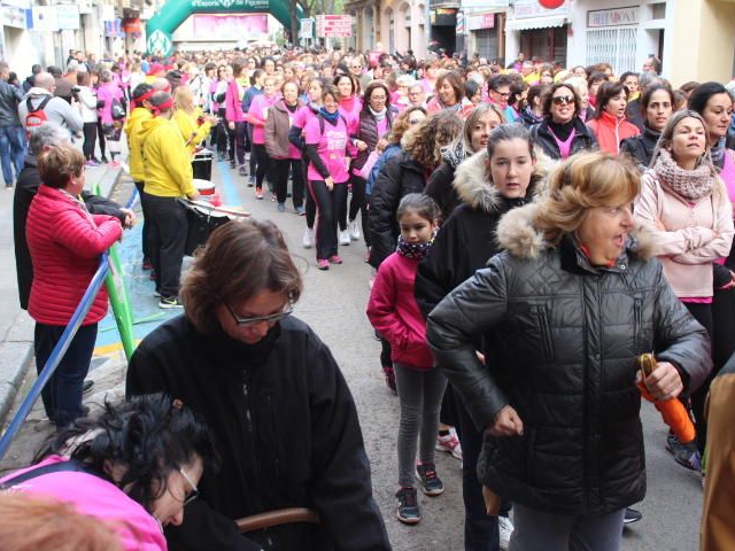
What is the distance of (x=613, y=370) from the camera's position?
293 cm

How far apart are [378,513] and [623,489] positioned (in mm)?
902

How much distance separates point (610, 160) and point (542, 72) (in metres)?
13.3

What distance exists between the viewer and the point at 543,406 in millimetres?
2961

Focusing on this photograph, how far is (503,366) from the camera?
10.2 ft

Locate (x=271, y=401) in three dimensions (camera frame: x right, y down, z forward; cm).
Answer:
(-26, 34, 249)

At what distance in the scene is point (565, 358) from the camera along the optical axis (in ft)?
9.55

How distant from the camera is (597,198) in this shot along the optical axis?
115 inches

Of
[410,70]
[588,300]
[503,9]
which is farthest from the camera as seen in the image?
[503,9]

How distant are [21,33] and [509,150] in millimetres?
28875

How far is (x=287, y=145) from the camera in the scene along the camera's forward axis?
494 inches

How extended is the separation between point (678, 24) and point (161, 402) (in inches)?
788

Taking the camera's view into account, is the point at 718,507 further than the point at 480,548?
No

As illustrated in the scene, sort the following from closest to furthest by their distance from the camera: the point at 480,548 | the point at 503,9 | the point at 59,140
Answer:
the point at 480,548 < the point at 59,140 < the point at 503,9

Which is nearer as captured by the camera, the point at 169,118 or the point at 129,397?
the point at 129,397

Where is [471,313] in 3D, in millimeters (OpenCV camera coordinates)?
(338, 125, 2993)

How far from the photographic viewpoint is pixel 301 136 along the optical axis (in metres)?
10.4

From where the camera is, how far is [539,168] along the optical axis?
386cm

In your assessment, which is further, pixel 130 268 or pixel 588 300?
pixel 130 268

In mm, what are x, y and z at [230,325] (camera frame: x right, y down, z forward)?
(-363, 132, 2435)

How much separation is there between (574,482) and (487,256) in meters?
1.06

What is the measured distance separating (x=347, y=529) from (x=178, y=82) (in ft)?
45.5

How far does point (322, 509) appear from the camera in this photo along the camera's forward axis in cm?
256
